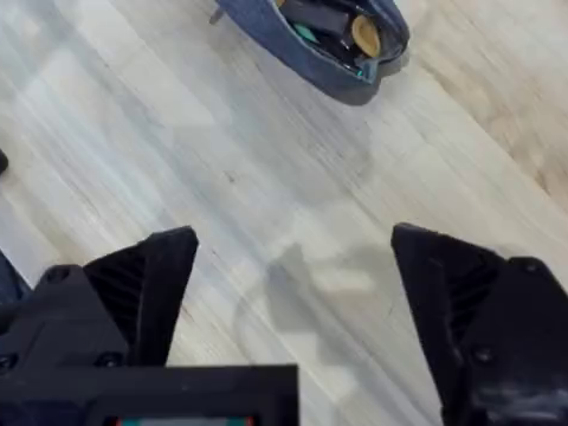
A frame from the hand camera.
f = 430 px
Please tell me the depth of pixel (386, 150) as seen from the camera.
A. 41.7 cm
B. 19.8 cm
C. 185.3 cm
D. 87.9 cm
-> A.
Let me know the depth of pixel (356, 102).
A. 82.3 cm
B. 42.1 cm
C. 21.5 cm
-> B.
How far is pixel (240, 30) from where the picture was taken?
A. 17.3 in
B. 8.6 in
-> A.
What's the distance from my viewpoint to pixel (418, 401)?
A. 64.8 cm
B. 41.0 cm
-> B.
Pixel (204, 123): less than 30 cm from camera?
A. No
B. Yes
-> A.
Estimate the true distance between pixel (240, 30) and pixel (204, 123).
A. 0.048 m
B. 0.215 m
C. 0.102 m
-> C.
